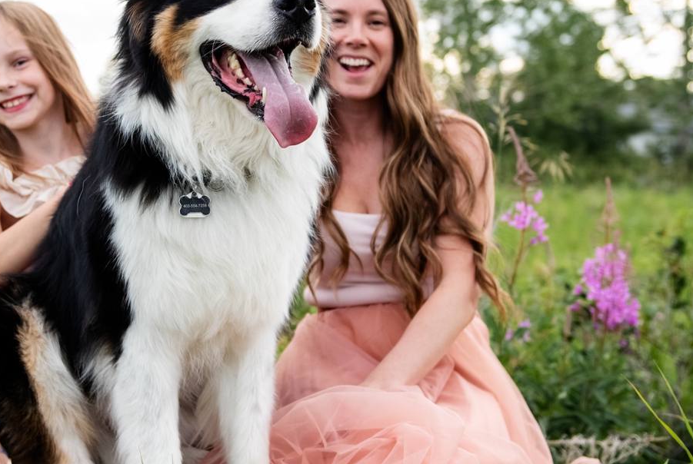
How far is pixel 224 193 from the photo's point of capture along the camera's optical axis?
2411 mm

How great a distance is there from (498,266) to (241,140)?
6.31 ft

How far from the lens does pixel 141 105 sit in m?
2.39

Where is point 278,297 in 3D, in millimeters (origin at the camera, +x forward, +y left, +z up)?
(2494, 211, -197)

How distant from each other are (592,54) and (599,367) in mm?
12800

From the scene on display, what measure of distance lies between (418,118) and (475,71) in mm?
12802

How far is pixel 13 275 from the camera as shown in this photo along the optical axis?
2.77 m

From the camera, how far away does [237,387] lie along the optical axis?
99.8 inches

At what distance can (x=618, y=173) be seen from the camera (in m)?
12.7

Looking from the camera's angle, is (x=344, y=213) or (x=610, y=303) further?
(x=610, y=303)

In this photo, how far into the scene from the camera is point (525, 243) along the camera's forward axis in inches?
147

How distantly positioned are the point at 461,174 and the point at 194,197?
1.24m

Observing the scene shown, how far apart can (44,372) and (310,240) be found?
97cm

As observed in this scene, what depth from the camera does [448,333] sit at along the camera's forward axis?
2.96 metres

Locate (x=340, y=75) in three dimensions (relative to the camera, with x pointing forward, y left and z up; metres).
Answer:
(3.08, 0.03, 0.59)

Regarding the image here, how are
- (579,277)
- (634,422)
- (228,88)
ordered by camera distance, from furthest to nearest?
1. (579,277)
2. (634,422)
3. (228,88)

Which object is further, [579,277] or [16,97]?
[579,277]

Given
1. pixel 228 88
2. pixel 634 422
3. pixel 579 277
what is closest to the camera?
pixel 228 88

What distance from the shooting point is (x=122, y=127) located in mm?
2413

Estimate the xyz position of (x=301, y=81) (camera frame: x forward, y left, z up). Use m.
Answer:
(2.46, 0.14, 0.46)

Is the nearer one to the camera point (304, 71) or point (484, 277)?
point (304, 71)

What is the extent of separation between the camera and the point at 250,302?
7.95 feet

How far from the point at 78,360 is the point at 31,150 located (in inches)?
44.3
